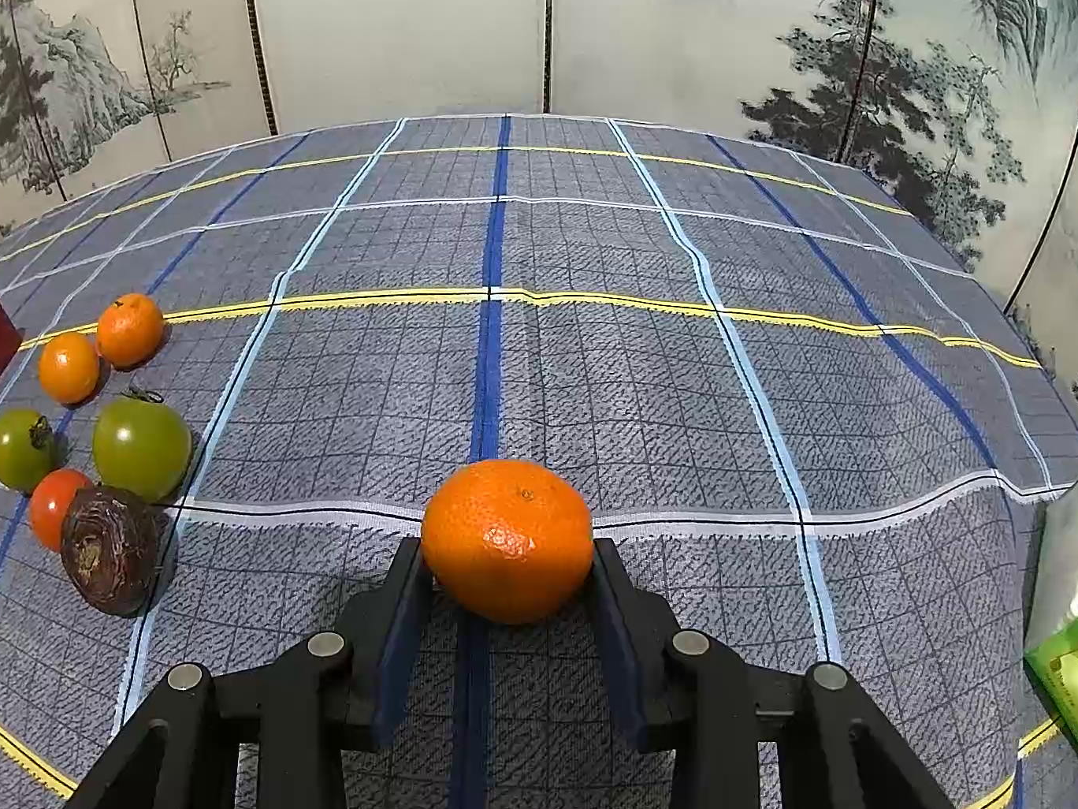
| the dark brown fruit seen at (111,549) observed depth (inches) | 3.9 |
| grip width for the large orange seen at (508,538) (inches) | 1.5 |
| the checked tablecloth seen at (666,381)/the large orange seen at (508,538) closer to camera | large orange |
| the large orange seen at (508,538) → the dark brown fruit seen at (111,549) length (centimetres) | 11.2 |
